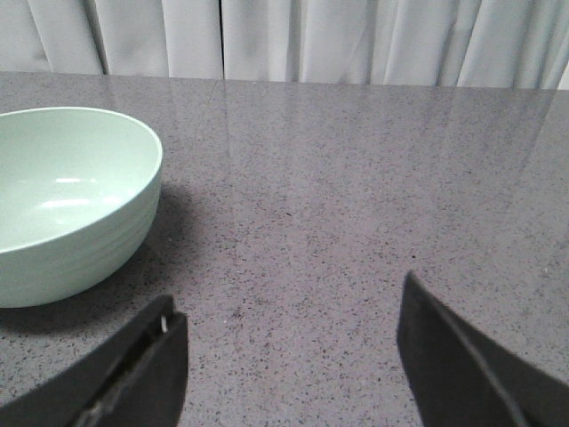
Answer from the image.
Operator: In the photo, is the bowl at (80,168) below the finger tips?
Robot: No.
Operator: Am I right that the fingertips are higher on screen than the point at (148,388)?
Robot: Yes.
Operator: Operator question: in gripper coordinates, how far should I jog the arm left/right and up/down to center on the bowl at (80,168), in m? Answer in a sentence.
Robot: You'd move 0.198 m left and 0.046 m down.
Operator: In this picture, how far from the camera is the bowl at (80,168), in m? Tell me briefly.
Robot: About 0.423 m.
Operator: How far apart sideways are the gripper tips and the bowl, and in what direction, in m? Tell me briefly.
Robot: For the bowl: 0.198 m left.
